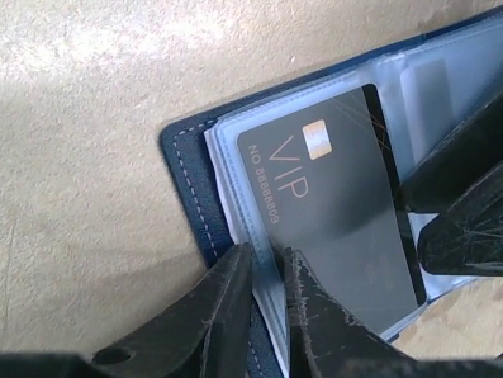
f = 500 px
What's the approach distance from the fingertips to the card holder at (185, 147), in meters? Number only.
0.019

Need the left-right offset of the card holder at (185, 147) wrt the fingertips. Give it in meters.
0.022 to the left

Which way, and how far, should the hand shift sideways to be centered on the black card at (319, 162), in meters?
0.017 to the right

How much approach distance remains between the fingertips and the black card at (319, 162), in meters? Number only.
0.029

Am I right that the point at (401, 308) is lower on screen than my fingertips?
yes

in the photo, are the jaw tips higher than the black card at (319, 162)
no

